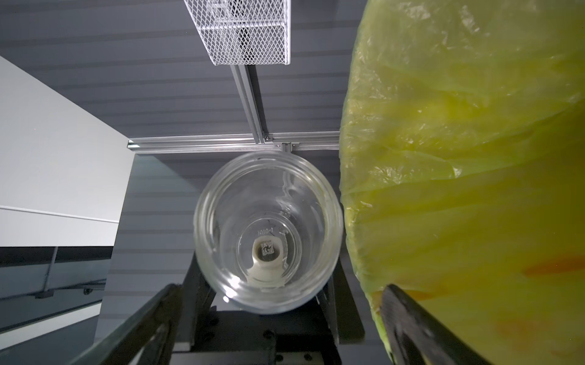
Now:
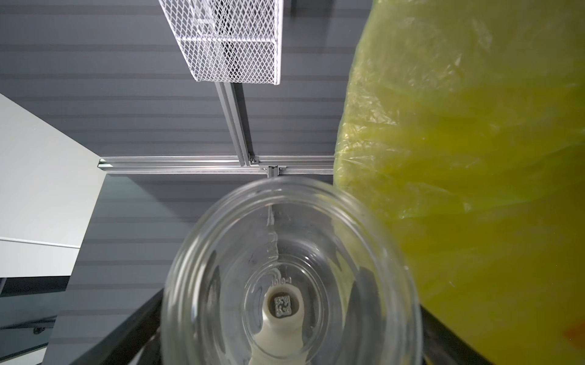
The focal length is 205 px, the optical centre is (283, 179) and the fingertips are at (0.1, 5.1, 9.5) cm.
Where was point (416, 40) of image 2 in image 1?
[409, 22]
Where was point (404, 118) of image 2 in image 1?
[401, 93]
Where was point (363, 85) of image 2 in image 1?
[364, 63]
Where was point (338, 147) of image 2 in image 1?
[343, 122]
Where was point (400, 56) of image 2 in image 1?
[395, 36]
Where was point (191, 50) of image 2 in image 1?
[209, 37]
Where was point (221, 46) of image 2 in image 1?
[236, 32]
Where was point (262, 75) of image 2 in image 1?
[273, 56]
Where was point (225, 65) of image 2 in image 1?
[239, 49]
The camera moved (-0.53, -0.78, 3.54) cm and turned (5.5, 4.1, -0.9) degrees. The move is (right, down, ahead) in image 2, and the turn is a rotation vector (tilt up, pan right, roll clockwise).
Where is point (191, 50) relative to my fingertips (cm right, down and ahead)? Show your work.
In image 1: (209, 37)
Lens distortion: small, but non-square pixels can throw off triangulation
Estimated depth ≈ 21.3 cm
Right of the camera ≈ -9.6 cm
Down from the camera ≈ -12.5 cm
Offset = (right, down, depth) - fingertips = (-9.6, -12.5, 21.3) - (0.1, 5.1, 9.5) = (-9.7, -17.6, 11.8) cm
Would the fingertips close on that exact spot? no
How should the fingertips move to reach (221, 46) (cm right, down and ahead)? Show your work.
In image 1: (236, 32)
Lens distortion: small, but non-square pixels can throw off triangulation
Estimated depth ≈ 21.1 cm
Right of the camera ≈ -6.3 cm
Down from the camera ≈ -12.8 cm
Offset = (right, down, depth) - fingertips = (-6.3, -12.8, 21.1) - (0.1, 5.1, 9.5) = (-6.4, -17.9, 11.6) cm
Would the fingertips close on that exact spot? no
